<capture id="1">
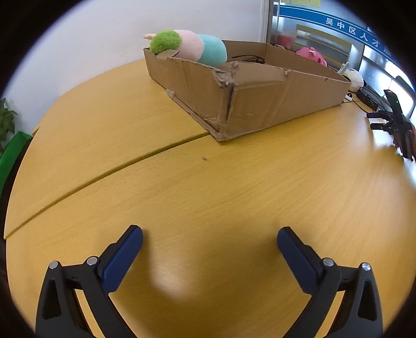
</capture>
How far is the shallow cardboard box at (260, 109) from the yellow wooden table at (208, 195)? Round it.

Roughly 0.10 m.

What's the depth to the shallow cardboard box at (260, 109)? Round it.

0.15 m, roughly.

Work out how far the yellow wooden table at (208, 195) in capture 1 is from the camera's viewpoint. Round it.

Roughly 0.14 m.

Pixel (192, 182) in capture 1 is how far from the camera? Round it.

I'd say 0.14 m.

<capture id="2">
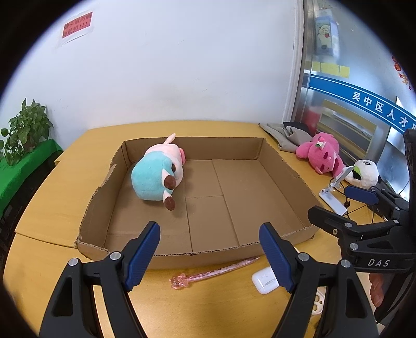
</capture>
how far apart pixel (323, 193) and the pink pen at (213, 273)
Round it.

About 0.41 m.

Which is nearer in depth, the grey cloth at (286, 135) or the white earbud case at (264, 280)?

The closer one is the white earbud case.

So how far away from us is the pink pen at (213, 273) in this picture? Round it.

I'd say 0.22 m.

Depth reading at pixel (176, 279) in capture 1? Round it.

The depth is 0.10 m.

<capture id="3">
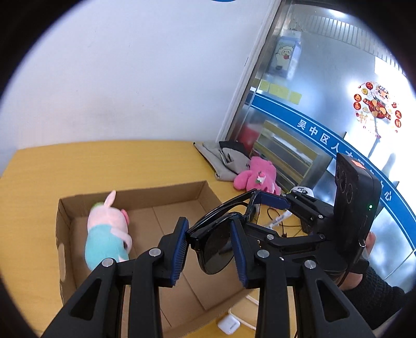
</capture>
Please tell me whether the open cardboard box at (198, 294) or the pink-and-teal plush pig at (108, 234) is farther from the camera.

The open cardboard box is the farther one.

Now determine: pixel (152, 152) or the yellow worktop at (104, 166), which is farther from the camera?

The farther one is pixel (152, 152).

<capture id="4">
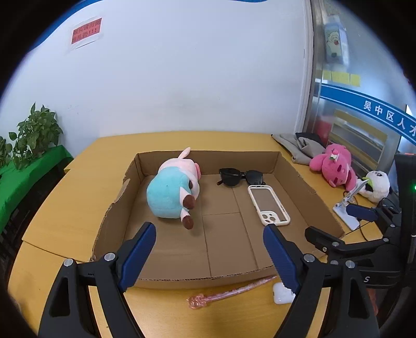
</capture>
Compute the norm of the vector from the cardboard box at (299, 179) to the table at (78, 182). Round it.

The distance is about 0.70 m.

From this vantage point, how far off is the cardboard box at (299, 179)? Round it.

The camera is 0.38 m from the cardboard box at (299, 179).

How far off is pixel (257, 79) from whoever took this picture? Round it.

Pixel (257, 79) sits about 0.75 m away.

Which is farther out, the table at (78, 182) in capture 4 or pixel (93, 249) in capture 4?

The table at (78, 182) in capture 4 is more distant.

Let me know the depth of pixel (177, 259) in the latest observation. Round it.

Approximately 0.26 m.

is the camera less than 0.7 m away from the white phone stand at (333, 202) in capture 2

Yes

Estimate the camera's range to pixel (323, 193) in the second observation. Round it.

Close to 0.40 m.

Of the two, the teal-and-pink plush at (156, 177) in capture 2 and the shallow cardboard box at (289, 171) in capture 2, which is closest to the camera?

The nearer one is the teal-and-pink plush.

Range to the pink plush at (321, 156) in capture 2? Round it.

About 0.49 m from the camera.

